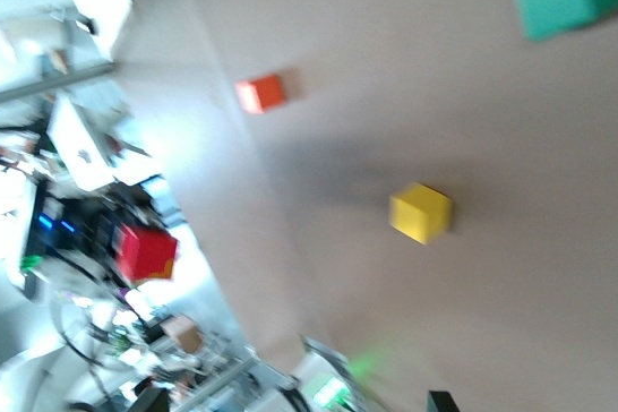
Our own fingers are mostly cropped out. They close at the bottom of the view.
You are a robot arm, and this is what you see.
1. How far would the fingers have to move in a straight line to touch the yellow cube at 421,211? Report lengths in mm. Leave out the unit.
396
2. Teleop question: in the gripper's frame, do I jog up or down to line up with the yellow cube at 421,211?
up
